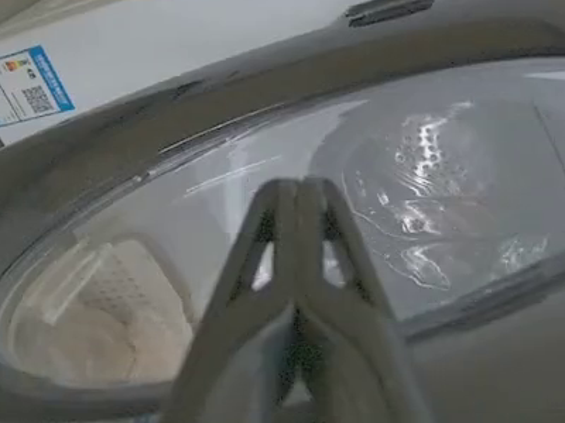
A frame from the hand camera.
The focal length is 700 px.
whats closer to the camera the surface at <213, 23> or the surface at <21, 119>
the surface at <213, 23>
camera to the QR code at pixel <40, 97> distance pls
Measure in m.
0.674 m
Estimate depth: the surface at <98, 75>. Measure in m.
0.635 m
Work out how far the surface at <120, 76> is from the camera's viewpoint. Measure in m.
0.629 m
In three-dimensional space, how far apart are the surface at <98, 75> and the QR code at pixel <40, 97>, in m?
0.078 m
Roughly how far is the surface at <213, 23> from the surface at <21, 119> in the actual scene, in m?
0.254 m
